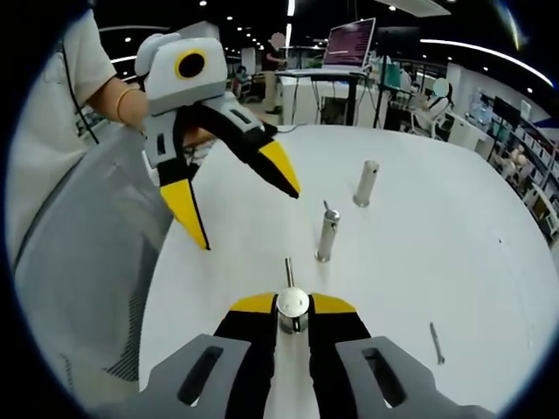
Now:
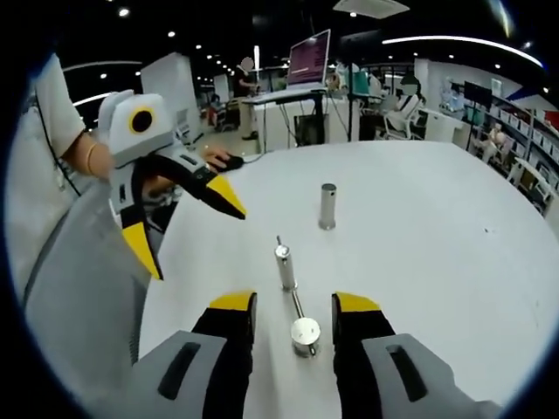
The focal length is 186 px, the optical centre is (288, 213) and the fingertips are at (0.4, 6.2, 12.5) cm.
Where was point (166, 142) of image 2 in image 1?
[216, 93]
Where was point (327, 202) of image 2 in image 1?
[367, 179]
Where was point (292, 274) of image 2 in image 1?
[331, 243]
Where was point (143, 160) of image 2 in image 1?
[186, 110]
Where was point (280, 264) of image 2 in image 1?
[327, 229]
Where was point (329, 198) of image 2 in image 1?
[370, 175]
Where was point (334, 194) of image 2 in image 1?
[376, 172]
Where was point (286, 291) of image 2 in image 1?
[320, 261]
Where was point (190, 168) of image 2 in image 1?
[242, 126]
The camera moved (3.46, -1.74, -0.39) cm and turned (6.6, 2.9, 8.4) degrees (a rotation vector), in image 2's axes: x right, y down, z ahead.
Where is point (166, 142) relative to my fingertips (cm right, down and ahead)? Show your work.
Match in image 1: (216, 93)
Lens distortion: too large to triangulate
Depth: about 16.1 cm
Right of the camera: about -13.5 cm
Down from the camera: about -7.8 cm
From the fingertips = (right, down, depth) - fingertips = (-13.5, -7.8, 16.1) - (0.4, 6.2, 12.5) = (-13.9, -14.0, 3.6) cm
Would the fingertips close on that exact spot? no
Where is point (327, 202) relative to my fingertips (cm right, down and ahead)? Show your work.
Match in image 1: (367, 179)
Lens distortion: too large to triangulate
Depth: about 23.4 cm
Right of the camera = (x - centre x) * depth / focal length = (327 - 288) * 23.4 / 186 = 4.9 cm
Down from the camera = (y - centre y) * depth / focal length = (202 - 213) * 23.4 / 186 = -1.4 cm
From the fingertips = (right, down, depth) - fingertips = (4.9, -1.4, 23.4) - (0.4, 6.2, 12.5) = (4.5, -7.6, 10.9) cm
Would the fingertips close on that exact spot? no
